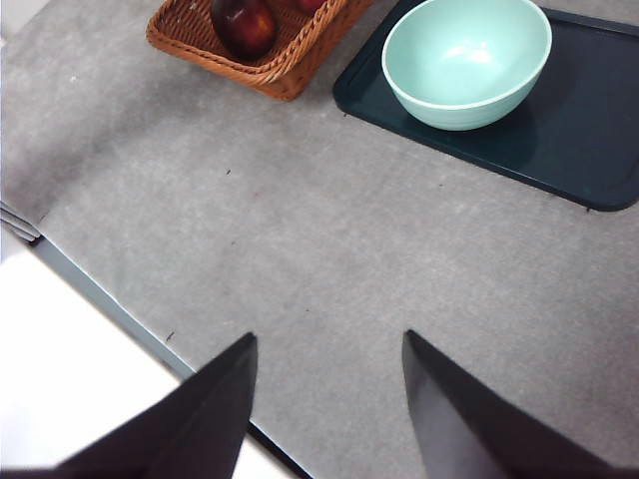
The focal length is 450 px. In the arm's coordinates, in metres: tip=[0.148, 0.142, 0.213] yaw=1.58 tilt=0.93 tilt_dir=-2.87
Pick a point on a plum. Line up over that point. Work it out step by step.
Plum: pixel (243, 25)
Spot straight below the gripper: (428, 431)
Gap right in the picture ≈ -0.131 m
Gap up in the picture ≈ 0.362 m
Picture right, in the arm's axes = (cos(yaw), sin(yaw)) = (cos(1.58), sin(1.58)) = (-0.009, 1.000)
Picture up, in the arm's axes = (-sin(yaw), cos(yaw)) = (-1.000, -0.009)
Move = gap right × picture right + gap up × picture up = -0.131 × (-0.009, 1.000) + 0.362 × (-1.000, -0.009) = (-0.361, -0.134) m
Target = tip + move = (0.148, 0.142) + (-0.361, -0.134) = (-0.213, 0.008) m
Distance to move = √((-0.361)² + (-0.134)²) = 0.385 m
Lined up before the move (within 0.02 m)? 0.385 ≥ 0.02, so no
